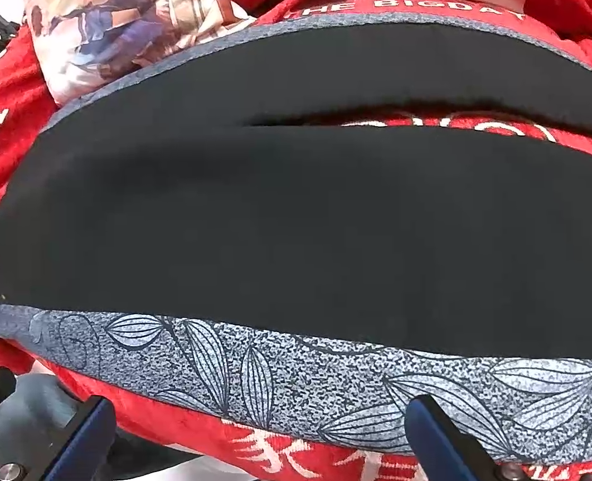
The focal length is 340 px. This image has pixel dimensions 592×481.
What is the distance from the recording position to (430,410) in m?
0.090

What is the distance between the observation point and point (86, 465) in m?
0.067

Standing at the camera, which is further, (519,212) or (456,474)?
(519,212)

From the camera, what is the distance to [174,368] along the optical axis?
181mm

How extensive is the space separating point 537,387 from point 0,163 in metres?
0.664

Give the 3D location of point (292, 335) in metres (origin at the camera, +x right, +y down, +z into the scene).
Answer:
(-0.001, 0.046, 0.161)

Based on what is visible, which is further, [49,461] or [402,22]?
[402,22]

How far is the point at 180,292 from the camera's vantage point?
0.615ft

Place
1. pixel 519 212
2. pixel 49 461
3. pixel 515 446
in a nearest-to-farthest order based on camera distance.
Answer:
pixel 49 461 → pixel 515 446 → pixel 519 212

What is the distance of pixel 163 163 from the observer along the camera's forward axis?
0.219 m

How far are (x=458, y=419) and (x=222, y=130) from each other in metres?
0.211

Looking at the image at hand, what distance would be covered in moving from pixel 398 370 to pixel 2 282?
0.395 meters

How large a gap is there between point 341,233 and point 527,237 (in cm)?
9.4

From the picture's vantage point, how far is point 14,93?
394 mm

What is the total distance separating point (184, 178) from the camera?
21.0cm

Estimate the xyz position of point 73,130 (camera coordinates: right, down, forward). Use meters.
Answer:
(-0.236, -0.134, 0.308)

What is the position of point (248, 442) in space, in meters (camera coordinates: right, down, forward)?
(-0.026, 0.116, 0.172)

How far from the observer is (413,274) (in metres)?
0.149

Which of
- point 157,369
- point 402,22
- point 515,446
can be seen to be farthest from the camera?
point 402,22

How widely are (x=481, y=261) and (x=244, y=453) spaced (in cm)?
17.3

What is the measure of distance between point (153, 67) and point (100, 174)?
0.197m

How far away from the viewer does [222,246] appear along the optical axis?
0.187 metres

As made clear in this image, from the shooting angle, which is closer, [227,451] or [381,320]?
[381,320]
